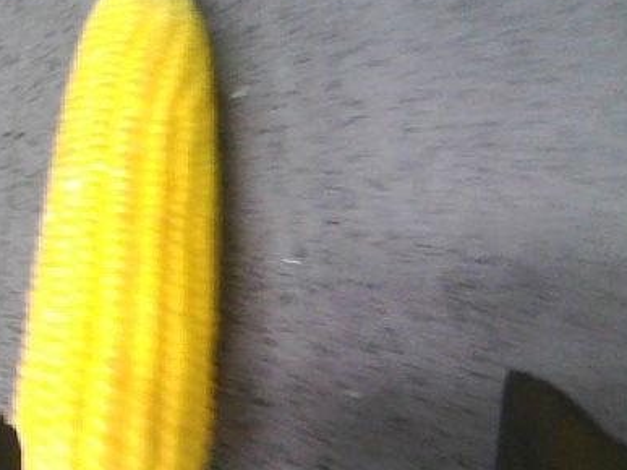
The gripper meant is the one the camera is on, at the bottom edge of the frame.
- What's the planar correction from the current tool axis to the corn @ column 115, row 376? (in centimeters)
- It's 3.7cm left and 2.9cm down.
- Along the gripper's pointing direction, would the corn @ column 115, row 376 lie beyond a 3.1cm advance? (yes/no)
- Yes.
